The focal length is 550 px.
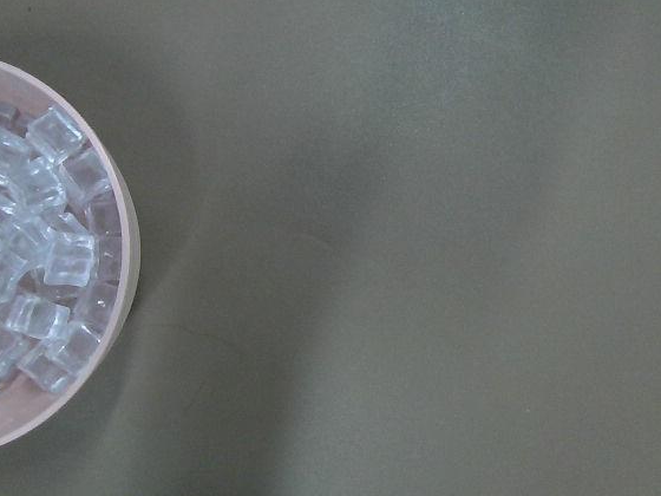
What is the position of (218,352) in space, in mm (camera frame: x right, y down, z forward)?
(-72, 68, 352)

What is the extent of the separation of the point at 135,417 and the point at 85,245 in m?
0.123

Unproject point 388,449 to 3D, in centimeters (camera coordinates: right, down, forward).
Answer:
(3.7, 12.8, 35.1)

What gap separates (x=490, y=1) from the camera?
1.174 ft

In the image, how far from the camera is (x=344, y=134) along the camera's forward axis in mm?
356

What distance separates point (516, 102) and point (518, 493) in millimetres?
249

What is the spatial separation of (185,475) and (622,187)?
33.6 cm

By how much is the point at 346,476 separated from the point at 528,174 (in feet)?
0.741

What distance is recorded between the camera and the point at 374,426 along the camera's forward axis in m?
0.351

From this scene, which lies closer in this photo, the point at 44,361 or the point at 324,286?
the point at 44,361

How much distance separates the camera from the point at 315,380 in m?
0.352

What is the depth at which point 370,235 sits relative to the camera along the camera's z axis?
13.94 inches

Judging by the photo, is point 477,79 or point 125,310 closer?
point 125,310

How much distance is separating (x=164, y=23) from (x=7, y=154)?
13.4 cm

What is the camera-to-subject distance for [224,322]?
353 mm

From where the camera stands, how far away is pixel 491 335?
0.353 m

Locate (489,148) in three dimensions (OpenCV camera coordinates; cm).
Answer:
(10.3, -6.5, 35.5)

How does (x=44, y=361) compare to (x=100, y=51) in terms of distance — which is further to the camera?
(x=100, y=51)

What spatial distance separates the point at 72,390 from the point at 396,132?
24.0cm

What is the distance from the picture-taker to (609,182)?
0.355m

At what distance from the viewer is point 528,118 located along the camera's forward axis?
35.6 cm
